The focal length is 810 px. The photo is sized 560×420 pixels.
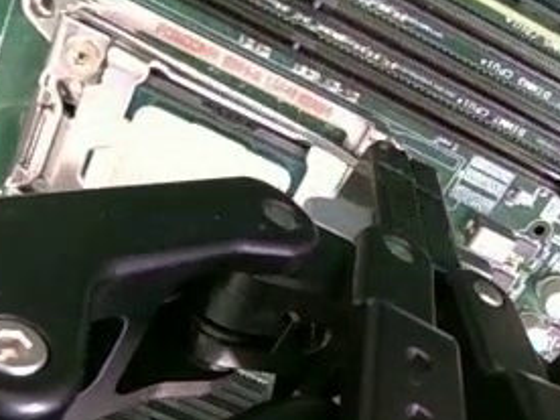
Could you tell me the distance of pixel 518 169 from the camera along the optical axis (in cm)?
18.4

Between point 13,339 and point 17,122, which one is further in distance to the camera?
point 17,122

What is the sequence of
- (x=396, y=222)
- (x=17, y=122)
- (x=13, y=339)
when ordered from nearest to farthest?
(x=13, y=339) < (x=396, y=222) < (x=17, y=122)

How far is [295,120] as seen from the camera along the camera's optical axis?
0.185m

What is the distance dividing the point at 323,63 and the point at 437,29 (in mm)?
25

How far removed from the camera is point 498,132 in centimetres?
18.1

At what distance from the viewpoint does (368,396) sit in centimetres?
8.2

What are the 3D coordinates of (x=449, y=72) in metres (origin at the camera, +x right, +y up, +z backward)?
(0.037, 0.030, -0.176)

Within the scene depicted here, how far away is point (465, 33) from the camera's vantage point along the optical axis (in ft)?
0.565

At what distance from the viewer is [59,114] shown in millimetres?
188

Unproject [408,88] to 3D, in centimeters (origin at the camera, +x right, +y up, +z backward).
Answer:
(2.9, 2.7, -17.9)

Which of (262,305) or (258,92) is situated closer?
(262,305)

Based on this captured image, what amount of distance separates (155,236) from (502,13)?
0.105 m

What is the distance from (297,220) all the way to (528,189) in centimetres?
9.2

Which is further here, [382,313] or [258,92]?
[258,92]

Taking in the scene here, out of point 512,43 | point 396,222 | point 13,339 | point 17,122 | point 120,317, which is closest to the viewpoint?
point 13,339

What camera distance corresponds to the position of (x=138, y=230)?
98mm

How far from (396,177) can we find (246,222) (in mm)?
49

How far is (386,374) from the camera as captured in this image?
0.086 m

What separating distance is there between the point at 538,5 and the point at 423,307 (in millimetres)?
90

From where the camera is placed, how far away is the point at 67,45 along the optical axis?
7.13 inches

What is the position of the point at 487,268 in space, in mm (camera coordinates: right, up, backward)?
(51, -14, -193)
